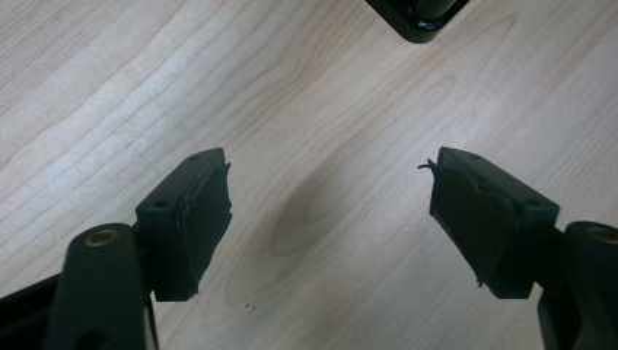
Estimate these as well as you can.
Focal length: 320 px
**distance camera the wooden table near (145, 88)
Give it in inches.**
It's 5.8 inches away.

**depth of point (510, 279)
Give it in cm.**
7.5 centimeters, roughly.

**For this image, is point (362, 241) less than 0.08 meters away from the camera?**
no

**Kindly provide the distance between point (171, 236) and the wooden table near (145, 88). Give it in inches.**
It's about 4.2 inches.

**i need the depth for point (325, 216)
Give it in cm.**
15.2 centimeters, roughly.

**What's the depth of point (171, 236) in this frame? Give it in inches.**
About 2.8 inches from the camera.

